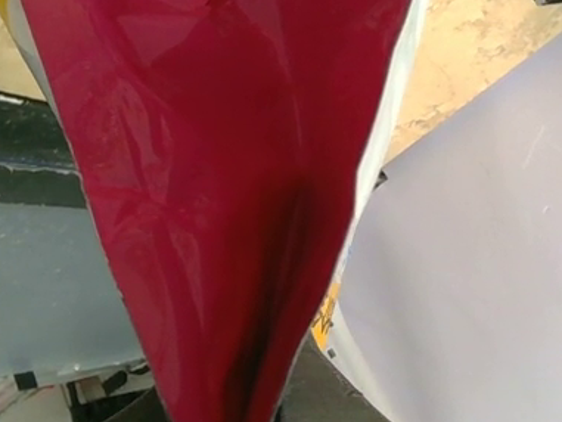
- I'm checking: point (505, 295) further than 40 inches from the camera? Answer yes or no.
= no
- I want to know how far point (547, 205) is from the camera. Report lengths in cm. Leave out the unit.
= 79.7
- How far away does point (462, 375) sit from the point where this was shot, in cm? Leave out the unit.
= 85.1
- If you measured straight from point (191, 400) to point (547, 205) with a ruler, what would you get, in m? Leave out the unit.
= 0.798
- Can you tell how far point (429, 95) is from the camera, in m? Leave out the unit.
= 0.752
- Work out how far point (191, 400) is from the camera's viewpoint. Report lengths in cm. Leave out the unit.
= 8.2
